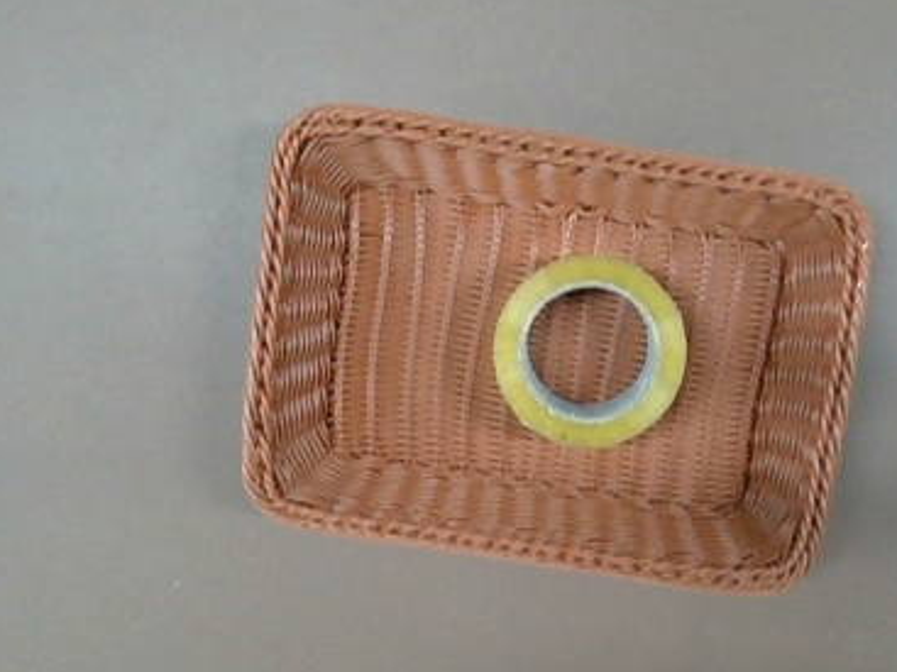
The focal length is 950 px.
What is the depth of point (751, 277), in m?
0.595
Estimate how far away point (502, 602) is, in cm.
63.0
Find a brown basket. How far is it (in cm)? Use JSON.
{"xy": [406, 223], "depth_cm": 59.5}
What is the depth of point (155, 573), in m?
0.629
